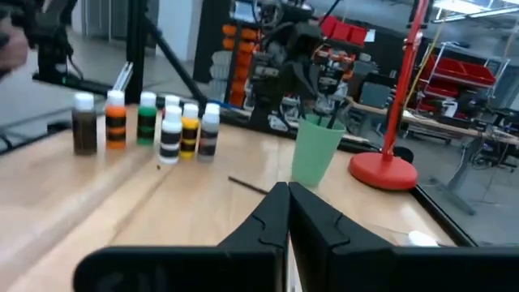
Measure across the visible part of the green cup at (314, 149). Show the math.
True size: about 7.0 cm
Edge pixels: (296, 141), (331, 157)
Size in pixels = sqrt((331 - 296)^2 + (157 - 141)^2) = 38 px
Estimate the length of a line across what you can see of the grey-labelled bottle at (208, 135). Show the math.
True size: about 10.9 cm
Edge pixels: (205, 160), (213, 104)
Size in pixels = sqrt((213 - 205)^2 + (160 - 104)^2) = 57 px
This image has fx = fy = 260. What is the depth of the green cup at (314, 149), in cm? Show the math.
Depth = focal length * true size / size in pixels = 260 * 7.0 / 38 = 47.9 cm
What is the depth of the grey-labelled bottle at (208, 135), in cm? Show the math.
Depth = focal length * true size / size in pixels = 260 * 10.9 / 57 = 49.7 cm
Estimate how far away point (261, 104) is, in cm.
72.7
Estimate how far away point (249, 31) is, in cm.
232.4
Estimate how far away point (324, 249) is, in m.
0.06
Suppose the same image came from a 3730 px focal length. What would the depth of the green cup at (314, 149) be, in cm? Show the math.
Depth = focal length * true size / size in pixels = 3730 * 7.0 / 38 = 687.1 cm
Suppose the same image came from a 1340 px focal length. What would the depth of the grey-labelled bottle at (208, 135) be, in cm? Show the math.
Depth = focal length * true size / size in pixels = 1340 * 10.9 / 57 = 256.2 cm
